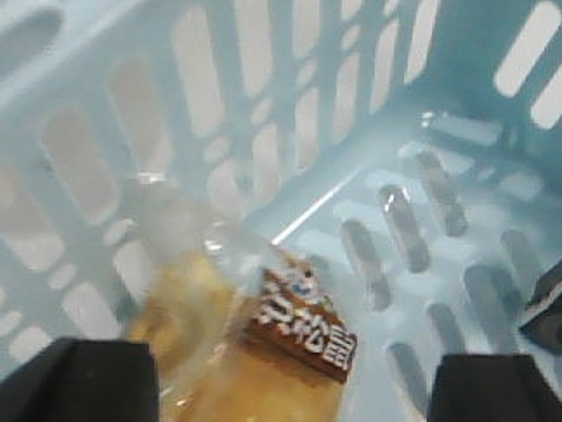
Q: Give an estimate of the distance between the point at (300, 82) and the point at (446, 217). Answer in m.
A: It comes to 0.092 m.
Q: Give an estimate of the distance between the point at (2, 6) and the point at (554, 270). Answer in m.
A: It comes to 0.217 m.
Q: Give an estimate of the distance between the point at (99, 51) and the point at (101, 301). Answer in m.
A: It comes to 0.111 m.
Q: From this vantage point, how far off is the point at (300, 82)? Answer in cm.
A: Looks like 28.7 cm.
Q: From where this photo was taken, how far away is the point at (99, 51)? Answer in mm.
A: About 193 mm.
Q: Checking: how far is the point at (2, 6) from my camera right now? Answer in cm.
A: Maybe 16.3 cm.
